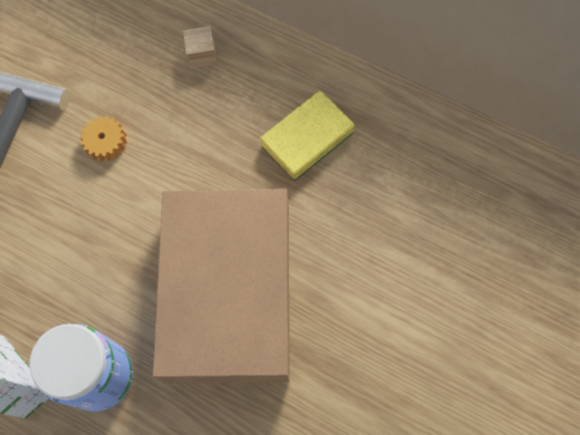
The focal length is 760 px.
Operator: The box seen at <223, 287> is how far from the camera? Use a full sentence.
Robot: The camera depth at the box seen at <223, 287> is 0.81 m.
Operator: What's the depth to the surface at <111, 218>? Use a full sentence.
Robot: As far as I can tell, the surface at <111, 218> is 0.90 m from the camera.
Operator: What's the distance from my viewpoint to the surface at <125, 268>? Use a full sentence.
Robot: The camera depth at the surface at <125, 268> is 0.88 m.
